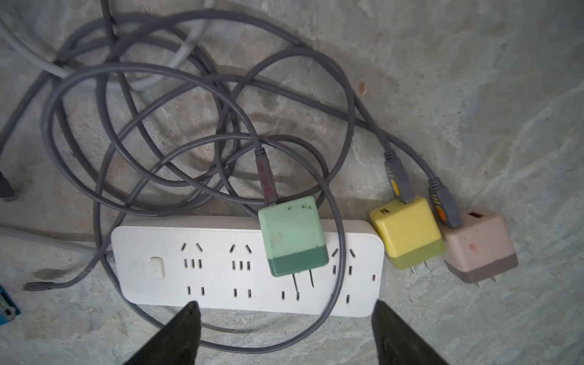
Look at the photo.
Q: To get to the small plug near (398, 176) in this view, which way must the green charger slide, left or right?
A: Right
Q: Is the green charger less than 30 mm wide?
A: No
